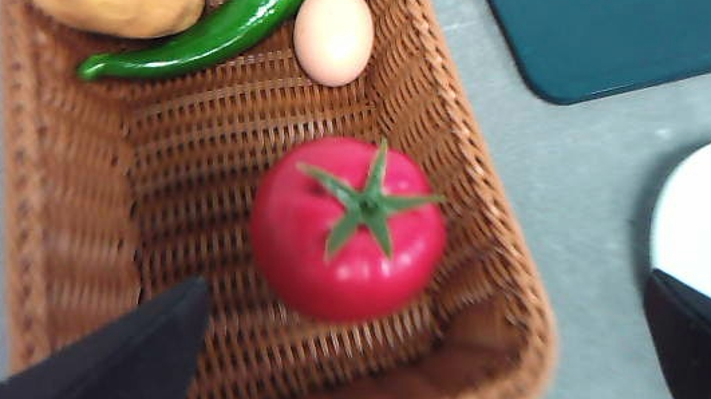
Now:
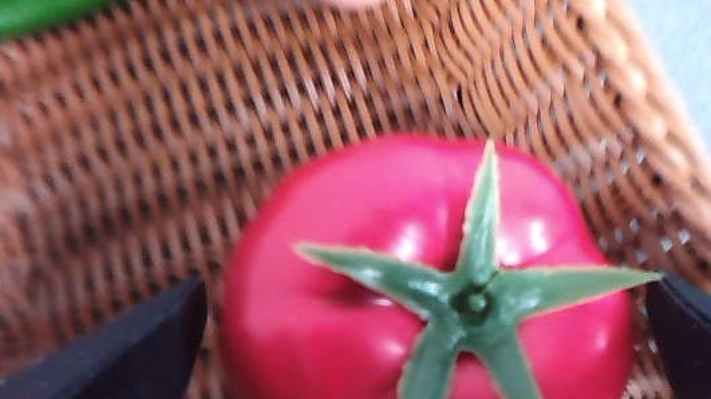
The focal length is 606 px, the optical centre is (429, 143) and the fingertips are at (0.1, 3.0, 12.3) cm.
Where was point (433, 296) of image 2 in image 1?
[352, 201]
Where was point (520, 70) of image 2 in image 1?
[415, 127]
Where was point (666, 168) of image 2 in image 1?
[474, 173]
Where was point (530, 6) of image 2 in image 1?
[423, 93]
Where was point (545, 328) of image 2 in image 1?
[399, 222]
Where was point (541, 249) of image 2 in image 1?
[403, 192]
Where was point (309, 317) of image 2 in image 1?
[298, 200]
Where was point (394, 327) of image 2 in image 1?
[333, 211]
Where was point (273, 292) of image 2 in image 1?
[284, 189]
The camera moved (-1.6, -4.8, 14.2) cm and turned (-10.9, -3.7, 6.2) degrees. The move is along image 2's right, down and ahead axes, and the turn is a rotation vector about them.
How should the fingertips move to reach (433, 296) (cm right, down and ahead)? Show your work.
In image 1: (352, 201)
Lens distortion: small
Without the rotation = (352, 201) rotated by (10.9, 3.7, -6.2) degrees = (392, 91)
Parallax in y = 91 - 296 = -205 px
Pixels from centre = 91 - 143 = -52 px
Depth = (focal length · move down - pixels from centre · move ahead) / parallax = (606 · (-4.8) - (-52) · 14.2) / (-205) = (-2908.8 - (-738.4)) / (-205) = -2170.4 / (-205) = 10.6 cm
Right of the camera = (x - centre x) · depth / focal length = (433 - 429) · 10.6 / 606 = 0.1 cm
Down from the camera = (y - centre y) · depth / focal length = (296 - 143) · 10.6 / 606 = 2.7 cm
Offset = (right, down, depth) - fingertips = (0.1, 2.7, 10.6) - (0.1, 3.0, 12.3) = (0.0, -0.3, -1.7) cm
If I closed now, would that point be between the fingertips? yes
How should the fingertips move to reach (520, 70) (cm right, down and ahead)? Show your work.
In image 1: (415, 127)
Lens distortion: small
Without the rotation = (415, 127) rotated by (10.9, 3.7, -6.2) degrees = (446, 9)
Parallax in x = 446 - 520 = -74 px
Pixels from centre = 446 - 429 = 17 px
Depth = (focal length · move right - pixels from centre · move ahead) / parallax = (606 · (-1.6) - 17 · 14.2) / (-74) = (-969.6 - 241.4) / (-74) = -1211 / (-74) = 16.4 cm
Right of the camera = (x - centre x) · depth / focal length = (520 - 429) · 16.4 / 606 = 2.5 cm
Down from the camera = (y - centre y) · depth / focal length = (70 - 143) · 16.4 / 606 = -2.0 cm
Offset = (right, down, depth) - fingertips = (2.5, -2.0, 16.4) - (0.1, 3.0, 12.3) = (2.4, -5.0, 4.1) cm
If I closed now, would that point be between the fingertips? no
